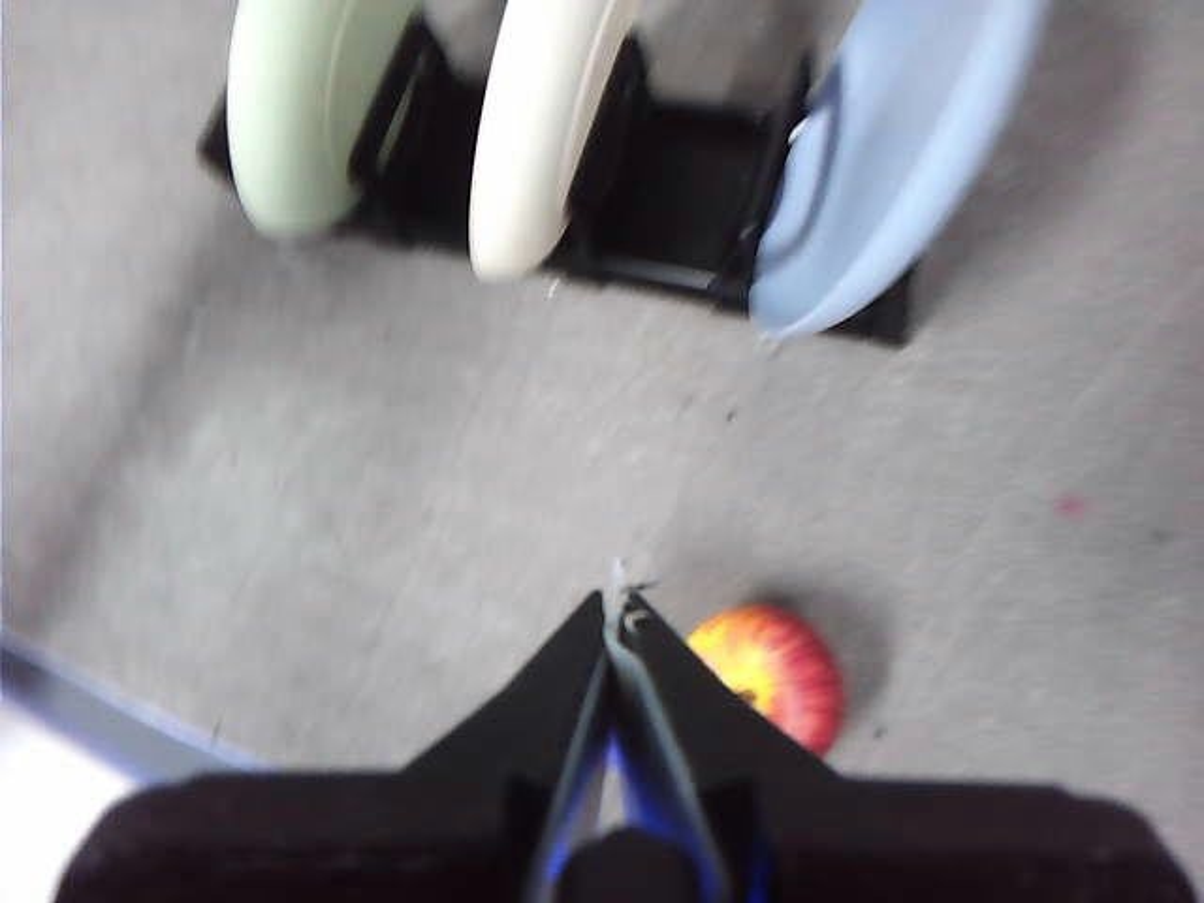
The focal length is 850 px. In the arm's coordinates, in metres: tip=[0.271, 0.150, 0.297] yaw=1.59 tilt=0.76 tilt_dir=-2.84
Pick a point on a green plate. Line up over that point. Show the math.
Green plate: pixel (303, 104)
Going straight down, the gripper lands at: (770, 712)
Offset right in the image ≈ -0.188 m
Offset up in the image ≈ 0.264 m
Image right, in the arm's axes = (cos(yaw), sin(yaw)) = (cos(1.59), sin(1.59)) = (-0.019, 1.000)
Image up, in the arm's axes = (-sin(yaw), cos(yaw)) = (-1.000, -0.019)
Move = offset right × image right + offset up × image up = -0.188 × (-0.019, 1.000) + 0.264 × (-1.000, -0.019) = (-0.260, -0.193) m
Target = tip + move = (0.271, 0.150) + (-0.260, -0.193) = (0.011, -0.043) m
Length of the move = √((-0.260)² + (-0.193)²) = 0.324 m
Lined up already (within 0.02 m)? 0.324 ≥ 0.02, so no
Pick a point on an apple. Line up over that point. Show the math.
Apple: pixel (770, 674)
Going straight down, the gripper lands at: (770, 712)
Offset right in the image ≈ 0.005 m
Offset up in the image ≈ 0.012 m
Image right, in the arm's axes = (cos(yaw), sin(yaw)) = (cos(1.59), sin(1.59)) = (-0.019, 1.000)
Image up, in the arm's axes = (-sin(yaw), cos(yaw)) = (-1.000, -0.019)
Move = offset right × image right + offset up × image up = 0.005 × (-0.019, 1.000) + 0.012 × (-1.000, -0.019) = (-0.012, 0.005) m
Target = tip + move = (0.271, 0.150) + (-0.012, 0.005) = (0.259, 0.155) m
Length of the move = √((-0.012)² + 0.005²) = 0.013 m
Lined up already (within 0.02 m)? 0.013 < 0.02, so yes
